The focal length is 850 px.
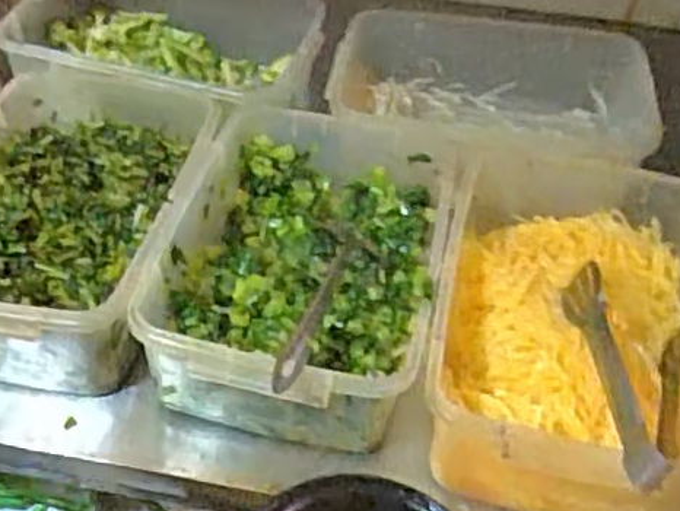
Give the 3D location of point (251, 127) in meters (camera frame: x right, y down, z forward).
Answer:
(-0.081, -0.116, 0.770)

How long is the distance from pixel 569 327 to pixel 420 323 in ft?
0.392

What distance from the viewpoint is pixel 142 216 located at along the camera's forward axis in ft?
2.285

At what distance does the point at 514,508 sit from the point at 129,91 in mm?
506

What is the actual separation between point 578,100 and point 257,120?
13.46 inches

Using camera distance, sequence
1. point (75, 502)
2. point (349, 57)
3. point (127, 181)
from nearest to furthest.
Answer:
point (127, 181) → point (349, 57) → point (75, 502)

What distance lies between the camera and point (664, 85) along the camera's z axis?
1.073 metres

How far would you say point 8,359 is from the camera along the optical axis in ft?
2.043

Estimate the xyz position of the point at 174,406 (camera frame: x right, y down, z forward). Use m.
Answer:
(-0.125, 0.114, 0.630)

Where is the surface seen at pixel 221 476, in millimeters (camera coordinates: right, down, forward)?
(-87, 161, 609)

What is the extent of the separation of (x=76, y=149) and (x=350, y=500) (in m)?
0.421

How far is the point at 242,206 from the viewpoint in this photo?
0.766m

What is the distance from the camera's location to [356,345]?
0.621m

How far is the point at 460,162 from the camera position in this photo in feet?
2.450

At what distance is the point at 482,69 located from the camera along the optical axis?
0.895 metres

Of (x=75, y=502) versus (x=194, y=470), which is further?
(x=75, y=502)

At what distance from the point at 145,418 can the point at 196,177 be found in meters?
0.199

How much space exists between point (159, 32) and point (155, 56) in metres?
0.029

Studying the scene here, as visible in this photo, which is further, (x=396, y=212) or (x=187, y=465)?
(x=396, y=212)

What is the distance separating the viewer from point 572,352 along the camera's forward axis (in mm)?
621

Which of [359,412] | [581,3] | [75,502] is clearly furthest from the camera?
[75,502]

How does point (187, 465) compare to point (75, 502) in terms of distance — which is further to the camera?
point (75, 502)

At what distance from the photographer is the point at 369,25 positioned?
0.894m
